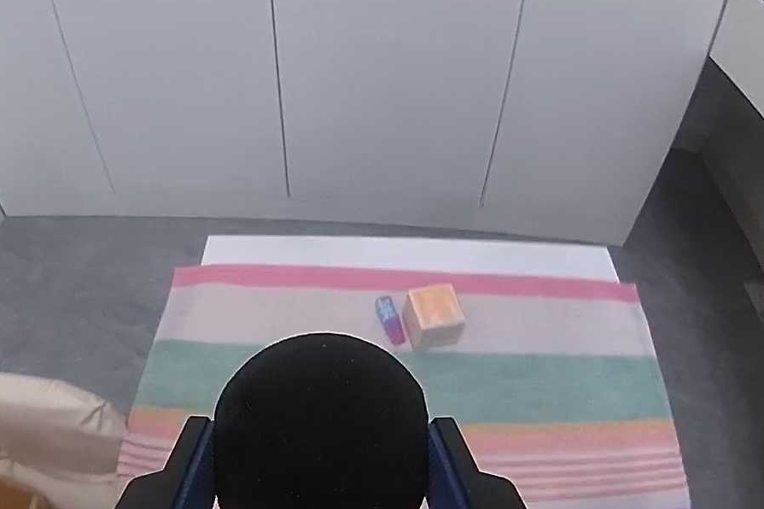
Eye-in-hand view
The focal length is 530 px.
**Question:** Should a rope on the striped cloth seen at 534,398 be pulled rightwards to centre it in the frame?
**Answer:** no

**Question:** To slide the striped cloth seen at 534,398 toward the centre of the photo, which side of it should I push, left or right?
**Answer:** right

